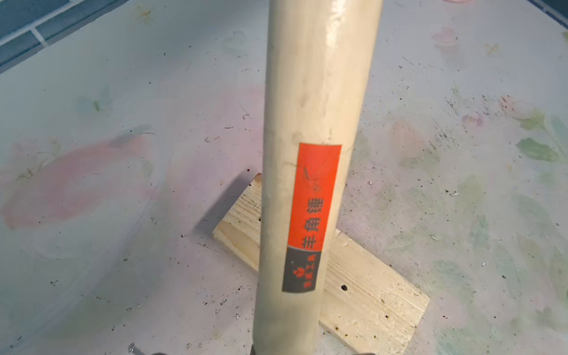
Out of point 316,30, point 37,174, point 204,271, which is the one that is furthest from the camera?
point 37,174

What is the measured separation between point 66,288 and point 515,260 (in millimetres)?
477

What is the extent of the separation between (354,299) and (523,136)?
313 mm

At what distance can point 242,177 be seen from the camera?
1.179 feet

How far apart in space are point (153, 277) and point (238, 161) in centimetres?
14.9

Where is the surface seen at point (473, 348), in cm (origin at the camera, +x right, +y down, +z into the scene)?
(19.1, 16.2, 29.6)

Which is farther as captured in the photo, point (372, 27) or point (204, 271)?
point (204, 271)

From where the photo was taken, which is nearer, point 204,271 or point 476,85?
point 204,271

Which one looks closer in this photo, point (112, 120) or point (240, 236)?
point (240, 236)

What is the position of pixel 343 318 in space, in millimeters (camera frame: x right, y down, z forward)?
(53, 119, 266)

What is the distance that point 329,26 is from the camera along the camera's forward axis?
0.268 ft

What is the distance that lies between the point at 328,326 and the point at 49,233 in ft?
0.99

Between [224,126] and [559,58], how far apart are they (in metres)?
0.48

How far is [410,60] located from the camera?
1.439 ft

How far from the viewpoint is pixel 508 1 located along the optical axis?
0.49 m

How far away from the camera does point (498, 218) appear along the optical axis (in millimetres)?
352

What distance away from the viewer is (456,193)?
1.189ft

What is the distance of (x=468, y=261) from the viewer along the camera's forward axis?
331mm

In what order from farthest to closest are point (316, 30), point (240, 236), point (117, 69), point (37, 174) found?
point (117, 69)
point (37, 174)
point (240, 236)
point (316, 30)

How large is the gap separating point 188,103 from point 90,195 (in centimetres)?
15.0

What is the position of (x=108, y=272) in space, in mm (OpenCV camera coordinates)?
(-180, 92, 313)

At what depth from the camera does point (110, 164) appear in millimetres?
359

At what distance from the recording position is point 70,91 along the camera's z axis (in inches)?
15.56
